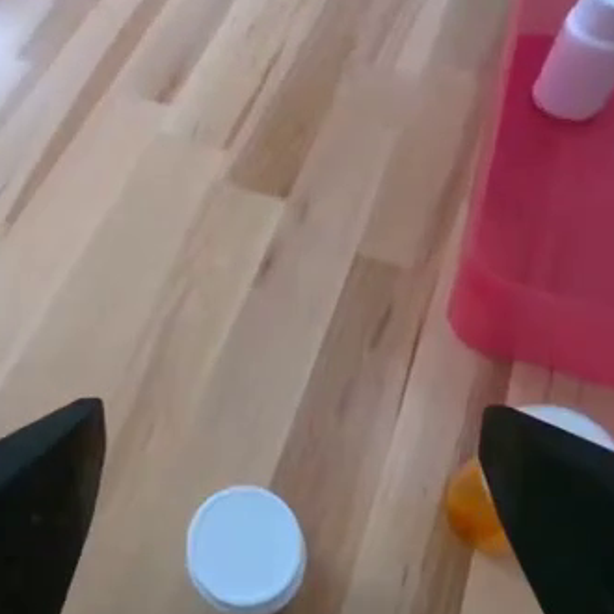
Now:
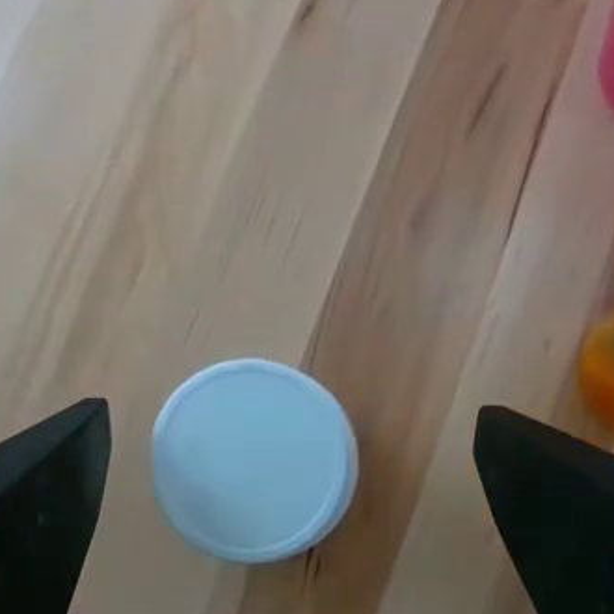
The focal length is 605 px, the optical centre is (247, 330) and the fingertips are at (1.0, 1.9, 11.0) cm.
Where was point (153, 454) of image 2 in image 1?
[188, 547]
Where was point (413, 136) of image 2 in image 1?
[336, 350]
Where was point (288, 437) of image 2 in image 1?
[268, 533]
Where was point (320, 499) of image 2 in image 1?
[283, 575]
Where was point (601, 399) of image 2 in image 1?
[460, 524]
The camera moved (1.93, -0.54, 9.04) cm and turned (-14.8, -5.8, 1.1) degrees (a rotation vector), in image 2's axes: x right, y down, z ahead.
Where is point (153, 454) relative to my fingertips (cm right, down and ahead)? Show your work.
Same point in image 1: (188, 547)
Lens distortion: small
With the camera's turn undone = (188, 547) rotated by (14.8, 5.8, -1.1) degrees = (254, 382)
Parallax in x = 254 - 153 = 101 px
Pixels from centre = 254 - 247 = 7 px
Depth = (focal length × move right - pixels from centre × move ahead) / parallax = (605 × 1.93 - 7 × 9.04) / 101 = (1167.65 - 63.28) / 101 = 1104.37 / 101 = 10.9 cm
Right of the camera = (x - centre x) × depth / focal length = (153 - 247) × 10.9 / 605 = -1.7 cm
Down from the camera = (y - centre y) × depth / focal length = (454 - 330) × 10.9 / 605 = 2.2 cm
Offset = (right, down, depth) - fingertips = (-1.7, 2.2, 10.9) - (1.0, 1.9, 11.0) = (-2.7, 0.3, -0.1) cm
Between the fingers? maybe
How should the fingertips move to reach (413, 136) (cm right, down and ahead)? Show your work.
Same point in image 1: (336, 350)
Lens distortion: small
With the camera's turn undone = (336, 350) rotated by (14.8, 5.8, -1.1) degrees = (402, 188)
Parallax in y = 188 - 136 = 52 px
Pixels from centre = 188 - 330 = -142 px
Depth = (focal length × move down - pixels from centre × move ahead) / parallax = (605 × (-0.54) - (-142) × 9.04) / 52 = (-326.7 - (-1283.68)) / 52 = 956.98 / 52 = 18.4 cm
Right of the camera = (x - centre x) × depth / focal length = (413 - 247) × 18.4 / 605 = 5.0 cm
Down from the camera = (y - centre y) × depth / focal length = (136 - 330) × 18.4 / 605 = -5.9 cm
Offset = (right, down, depth) - fingertips = (5.0, -5.9, 18.4) - (1.0, 1.9, 11.0) = (4.0, -7.8, 7.4) cm
Between the fingers? no
